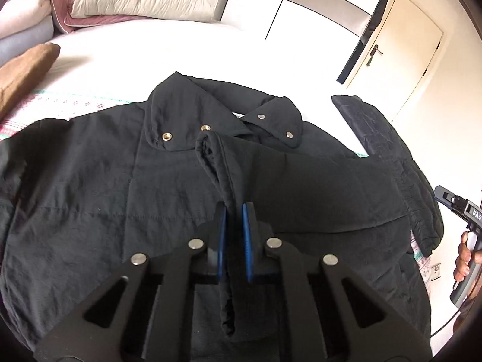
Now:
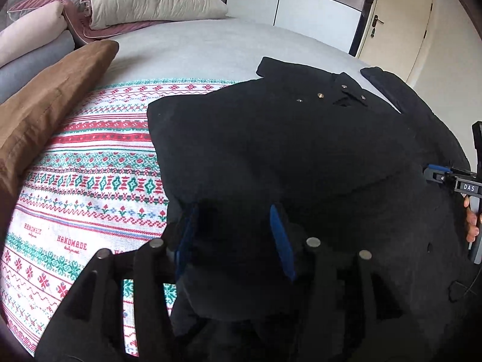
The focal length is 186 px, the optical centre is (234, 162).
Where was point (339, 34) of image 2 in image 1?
[331, 58]
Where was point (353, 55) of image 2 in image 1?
[341, 81]
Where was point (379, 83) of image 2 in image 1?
[350, 114]
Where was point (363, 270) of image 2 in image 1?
on the gripper
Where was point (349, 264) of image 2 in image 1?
on the gripper
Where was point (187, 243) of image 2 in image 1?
on the gripper
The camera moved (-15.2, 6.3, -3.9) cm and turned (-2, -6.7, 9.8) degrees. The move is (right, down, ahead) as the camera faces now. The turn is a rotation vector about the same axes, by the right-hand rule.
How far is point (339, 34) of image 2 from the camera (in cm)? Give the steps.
Same point in image 1: (331, 58)
Lens distortion: too large to triangulate
Estimated depth ≈ 135.5 cm
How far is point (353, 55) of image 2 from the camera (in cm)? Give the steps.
Same point in image 1: (341, 81)
Lens distortion: too large to triangulate
Estimated depth ≈ 142.5 cm
